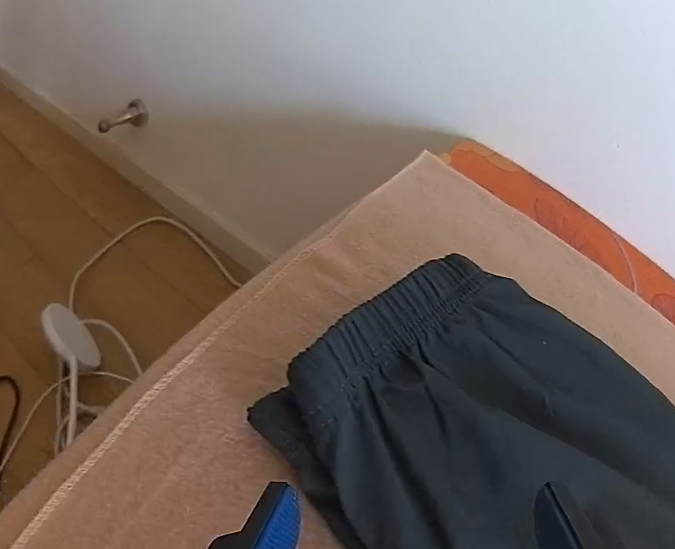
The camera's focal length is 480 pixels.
the surface at (296, 55) depth: 18.1 inches.
farther of the surface at (396, 533) and the surface at (262, 30): The surface at (262, 30).
Distance (the surface at (517, 343), the surface at (396, 533)): 4.0 inches.
depth to the surface at (168, 477): 5.7 inches.
